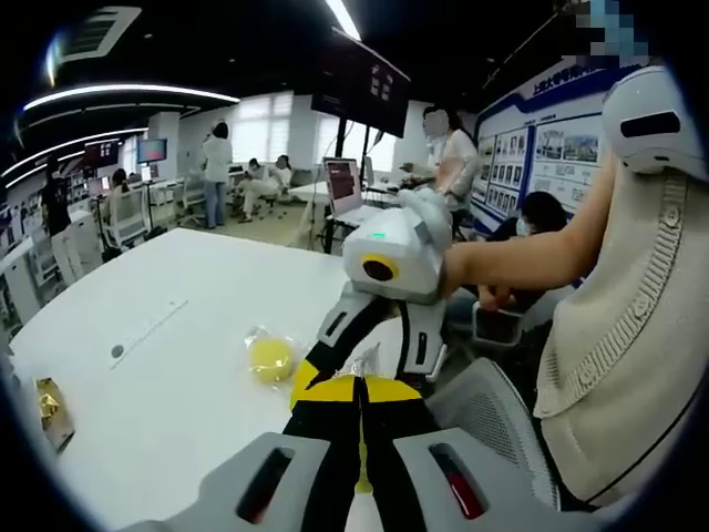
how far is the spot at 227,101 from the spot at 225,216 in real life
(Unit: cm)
324.1 cm
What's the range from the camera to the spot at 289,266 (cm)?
73.7 cm
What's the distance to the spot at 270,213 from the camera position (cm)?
408.1 cm
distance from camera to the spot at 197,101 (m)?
3.650 m
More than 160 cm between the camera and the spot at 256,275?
nope
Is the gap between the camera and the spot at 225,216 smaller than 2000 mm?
nope
